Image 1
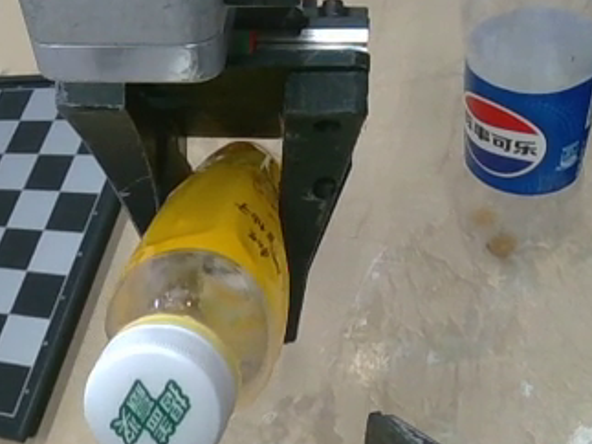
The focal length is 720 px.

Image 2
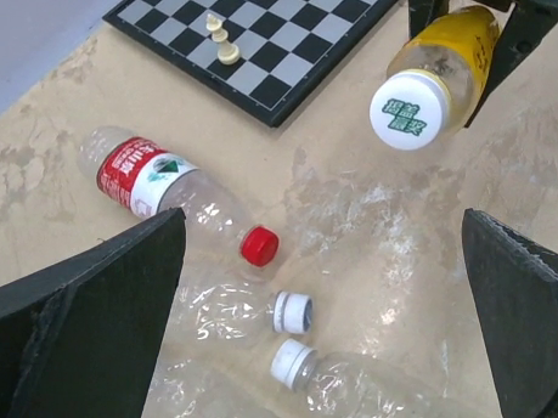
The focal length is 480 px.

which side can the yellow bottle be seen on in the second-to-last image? left
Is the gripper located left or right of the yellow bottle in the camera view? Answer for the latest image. left
